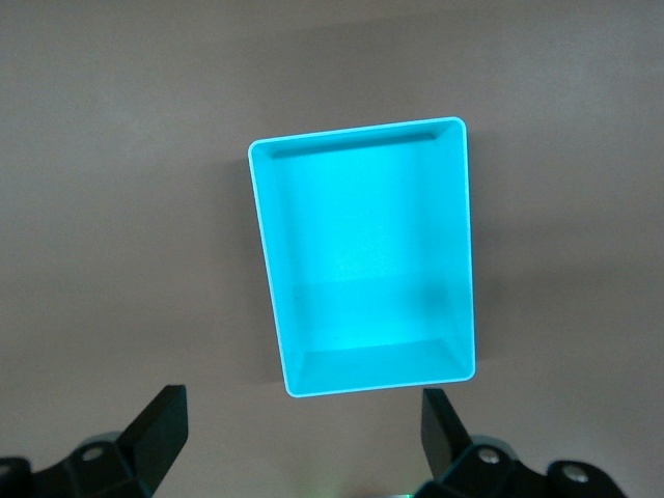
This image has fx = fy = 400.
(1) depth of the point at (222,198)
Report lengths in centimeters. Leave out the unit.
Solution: 54.9
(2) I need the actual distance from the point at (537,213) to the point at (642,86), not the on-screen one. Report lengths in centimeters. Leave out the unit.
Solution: 20.1
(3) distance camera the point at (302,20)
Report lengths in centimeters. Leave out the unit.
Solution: 50.1
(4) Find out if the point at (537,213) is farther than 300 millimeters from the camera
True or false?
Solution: true
